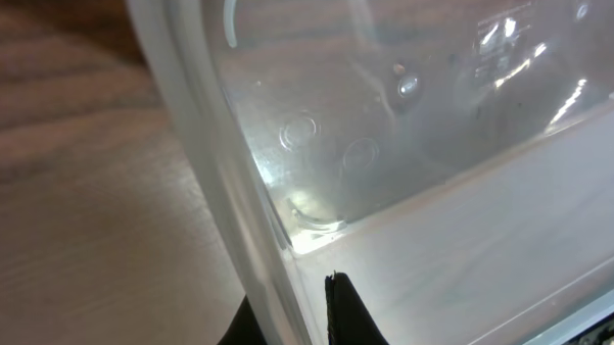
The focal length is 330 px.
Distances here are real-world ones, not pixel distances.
Measure the straight-line distance from the point at <346, 215> to the point at <539, 175>.

About 6.9 inches.

How far away does the point at <441, 282> sit from the point where this was shot?

About 11.1 inches.

Of the point at <225, 16> and the point at <346, 215>, which has the smaller depth?

The point at <225, 16>.

Tell me how far into the scene the point at <539, 175> sits, measured from the camera.

About 10.2 inches.

